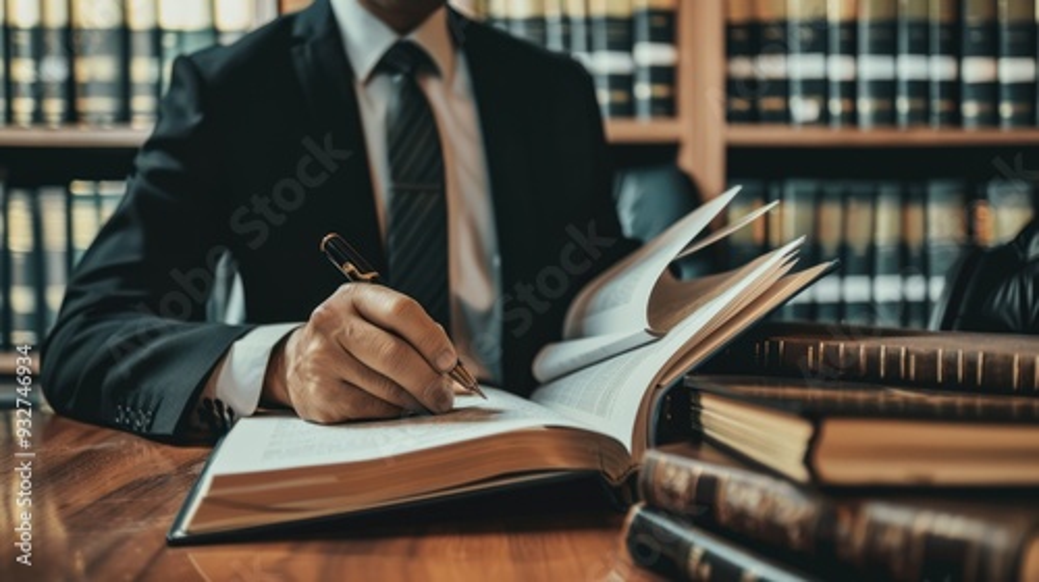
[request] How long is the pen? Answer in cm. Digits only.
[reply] 14.6
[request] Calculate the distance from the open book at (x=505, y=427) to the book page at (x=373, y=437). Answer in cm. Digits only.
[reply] 8.3
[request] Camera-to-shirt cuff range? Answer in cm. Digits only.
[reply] 95.2
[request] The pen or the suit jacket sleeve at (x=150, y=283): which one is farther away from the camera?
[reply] suit jacket sleeve
